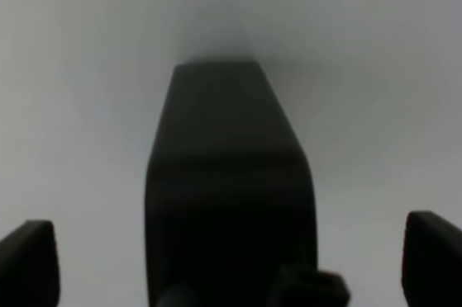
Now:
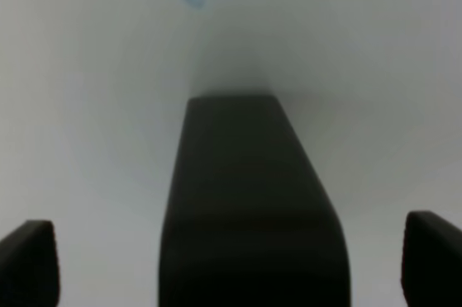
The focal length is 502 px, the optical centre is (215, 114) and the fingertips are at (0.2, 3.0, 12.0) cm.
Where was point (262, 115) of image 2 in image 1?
[245, 79]
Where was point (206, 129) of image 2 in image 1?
[189, 92]
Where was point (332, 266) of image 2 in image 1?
[298, 196]
